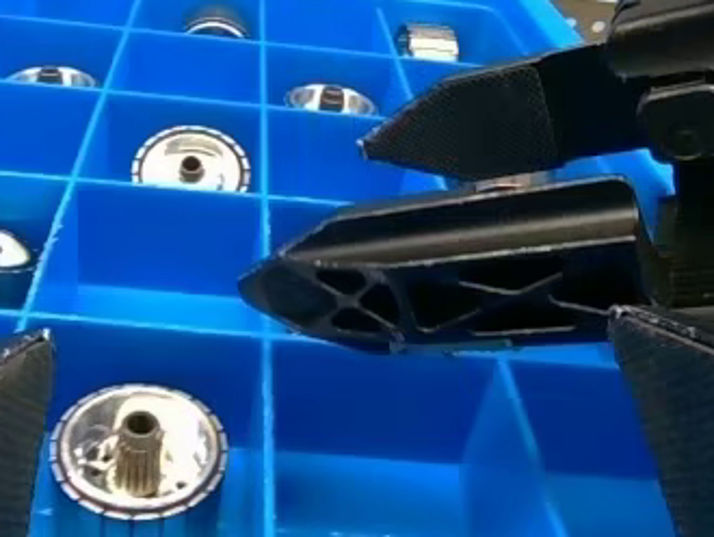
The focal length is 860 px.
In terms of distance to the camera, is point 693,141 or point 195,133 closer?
point 693,141

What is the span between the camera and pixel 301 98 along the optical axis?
1.064 feet

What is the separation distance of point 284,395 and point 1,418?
12.2cm

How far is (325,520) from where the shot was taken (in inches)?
7.83

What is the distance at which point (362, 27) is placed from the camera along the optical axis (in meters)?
0.384

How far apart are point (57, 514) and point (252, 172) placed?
0.458ft

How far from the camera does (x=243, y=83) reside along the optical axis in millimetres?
330

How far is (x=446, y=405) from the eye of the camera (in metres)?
0.209

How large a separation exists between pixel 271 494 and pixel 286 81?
208mm

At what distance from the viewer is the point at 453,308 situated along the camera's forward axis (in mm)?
153

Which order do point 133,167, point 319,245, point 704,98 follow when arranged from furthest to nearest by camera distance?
point 133,167
point 319,245
point 704,98

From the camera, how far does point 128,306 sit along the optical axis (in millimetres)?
243

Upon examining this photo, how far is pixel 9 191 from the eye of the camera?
222 mm

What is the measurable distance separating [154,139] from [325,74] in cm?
9.4

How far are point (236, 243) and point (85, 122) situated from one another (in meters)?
0.074

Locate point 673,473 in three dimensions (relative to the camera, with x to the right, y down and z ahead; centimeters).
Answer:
(3.3, 2.2, 9.6)

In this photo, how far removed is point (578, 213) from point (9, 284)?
142 mm

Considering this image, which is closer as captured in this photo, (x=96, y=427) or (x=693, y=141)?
(x=693, y=141)

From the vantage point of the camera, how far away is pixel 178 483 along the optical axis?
6.84 inches

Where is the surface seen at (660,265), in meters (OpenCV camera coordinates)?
(0.049, -0.001, 0.143)

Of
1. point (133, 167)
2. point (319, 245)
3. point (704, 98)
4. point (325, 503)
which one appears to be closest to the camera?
point (704, 98)

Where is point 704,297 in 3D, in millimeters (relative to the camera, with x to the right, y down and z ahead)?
(54, 4, 140)

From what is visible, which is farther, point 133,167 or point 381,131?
point 133,167
